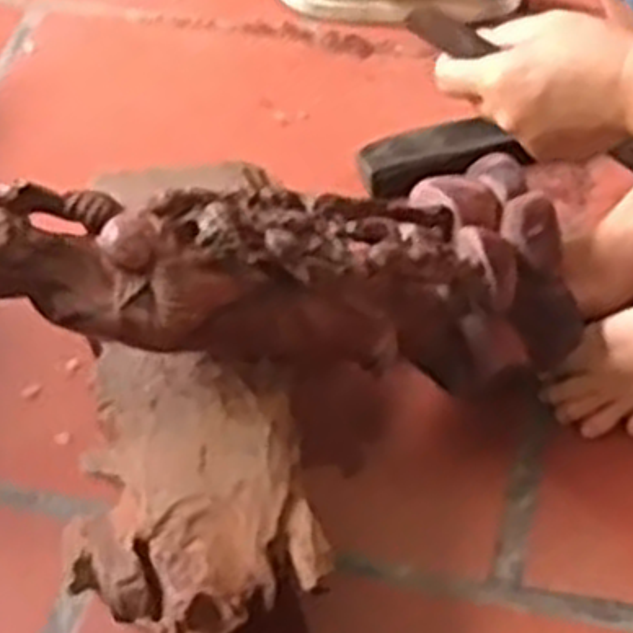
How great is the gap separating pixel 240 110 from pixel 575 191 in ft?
0.95

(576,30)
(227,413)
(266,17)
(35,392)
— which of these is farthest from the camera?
(266,17)

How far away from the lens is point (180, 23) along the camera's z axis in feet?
3.75

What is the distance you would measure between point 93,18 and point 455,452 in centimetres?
58.4

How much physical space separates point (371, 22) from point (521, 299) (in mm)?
396

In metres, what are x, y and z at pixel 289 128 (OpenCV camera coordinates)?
(-0.022, -0.156, 1.036)

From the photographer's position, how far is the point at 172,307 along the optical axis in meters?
0.68

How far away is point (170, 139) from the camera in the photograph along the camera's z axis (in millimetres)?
1034

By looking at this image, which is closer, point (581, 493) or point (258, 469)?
point (258, 469)

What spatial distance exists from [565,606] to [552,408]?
14.1 centimetres

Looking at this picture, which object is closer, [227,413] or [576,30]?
[576,30]

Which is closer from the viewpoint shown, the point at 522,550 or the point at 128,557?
the point at 128,557

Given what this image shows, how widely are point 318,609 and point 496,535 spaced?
0.12m

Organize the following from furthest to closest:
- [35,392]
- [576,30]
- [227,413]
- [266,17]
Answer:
[266,17] → [35,392] → [227,413] → [576,30]

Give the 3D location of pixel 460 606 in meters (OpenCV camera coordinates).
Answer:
(0.088, 0.176, 0.737)

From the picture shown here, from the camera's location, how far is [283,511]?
693 millimetres

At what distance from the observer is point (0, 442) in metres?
0.84

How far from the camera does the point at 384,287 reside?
2.418ft

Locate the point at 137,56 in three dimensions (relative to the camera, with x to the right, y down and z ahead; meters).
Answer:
(-0.158, -0.229, 1.110)

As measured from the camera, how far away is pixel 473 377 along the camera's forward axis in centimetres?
79.2

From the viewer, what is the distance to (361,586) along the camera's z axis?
0.75 m

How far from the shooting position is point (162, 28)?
44.77 inches

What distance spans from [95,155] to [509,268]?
0.40 meters
